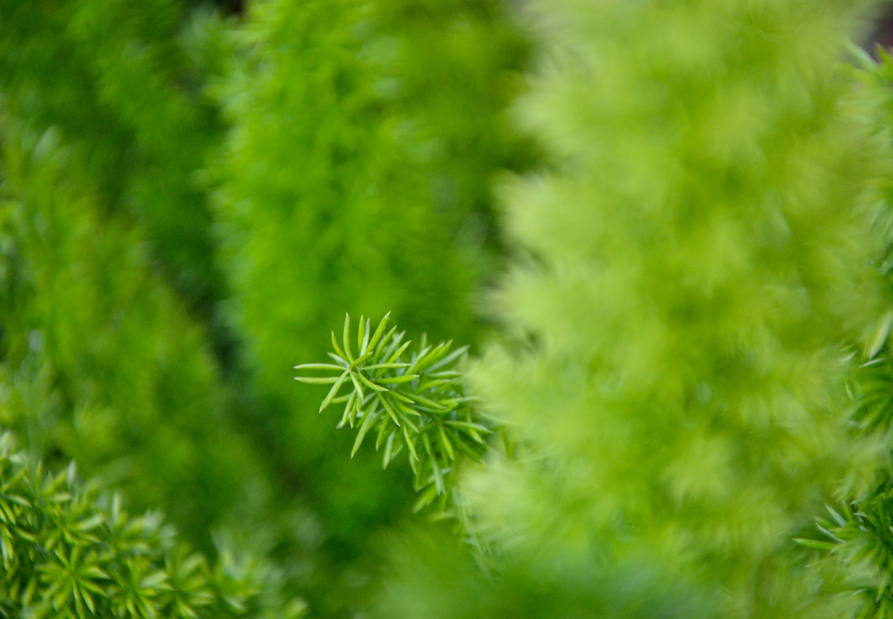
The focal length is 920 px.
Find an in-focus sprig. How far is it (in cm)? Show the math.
Position in the image: (405, 405)
Edges: (334, 333), (459, 462)
Size in pixels = √((459 - 334)² + (462 - 333)²) = 180 px
Physical size ≈ 4.2 cm
Depth = focal length · physical size / size in pixels = 920 · 4.2 / 180 = 21.5 cm
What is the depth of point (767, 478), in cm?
23.7
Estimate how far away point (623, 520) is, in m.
0.249
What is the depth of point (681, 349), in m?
0.240
